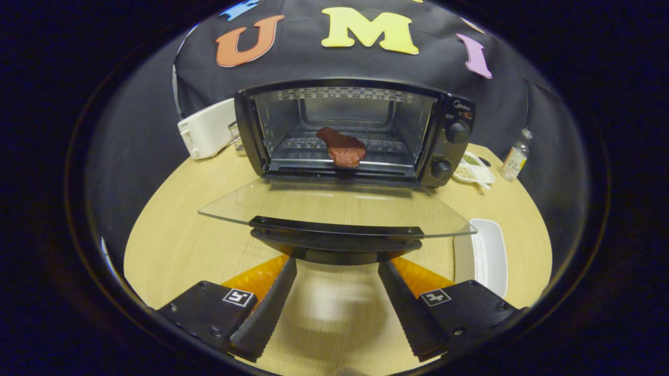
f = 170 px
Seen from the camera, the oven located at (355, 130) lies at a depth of 39.1 centimeters.
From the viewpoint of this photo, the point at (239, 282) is 8.1 centimeters away.
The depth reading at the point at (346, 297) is 15.2 centimeters.
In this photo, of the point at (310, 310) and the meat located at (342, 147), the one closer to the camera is the point at (310, 310).
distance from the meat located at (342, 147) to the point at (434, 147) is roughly 14.3 centimeters
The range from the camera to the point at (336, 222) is 24.1 centimeters.
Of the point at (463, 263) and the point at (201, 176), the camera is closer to the point at (463, 263).
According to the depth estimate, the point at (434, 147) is 21.3 centimeters from the camera.
